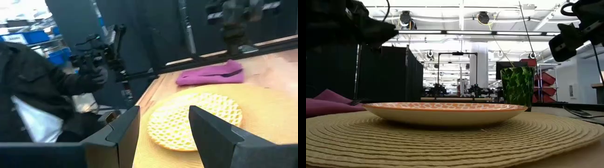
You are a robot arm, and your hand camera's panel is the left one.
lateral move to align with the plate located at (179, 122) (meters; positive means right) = 0.063
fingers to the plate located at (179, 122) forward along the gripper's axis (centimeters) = 21.8
